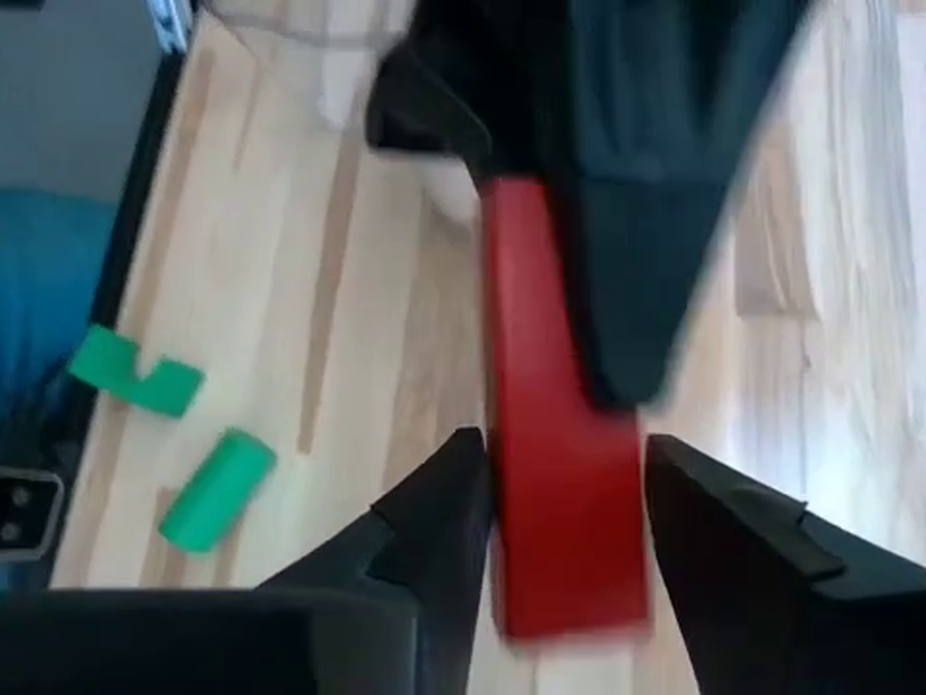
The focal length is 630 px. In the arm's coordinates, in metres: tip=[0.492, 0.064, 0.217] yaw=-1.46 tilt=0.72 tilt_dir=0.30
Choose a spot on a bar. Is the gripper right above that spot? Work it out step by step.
Bar: at (558, 464)
Where the gripper would land: (570, 459)
Error right in the picture ≈ -0.002 m
Error up in the picture ≈ -0.002 m
Picture right, in the arm's axes = (cos(yaw), sin(yaw)) = (cos(-1.46), sin(-1.46)) = (0.111, -0.994)
Picture up, in the arm's axes = (-sin(yaw), cos(yaw)) = (0.994, 0.111)
Move = error right · picture right + error up · picture up = -0.002 · (0.111, -0.994) + (-0.002) · (0.994, 0.111) = (-0.002, 0.002) m
Goal = tip + move = (0.492, 0.064) + (-0.002, 0.002) = (0.490, 0.066) m
Length of the move = √((-0.002)² + 0.002²) = 0.003 m
Lined up (within 0.02 m)? 0.003 < 0.02, so yes
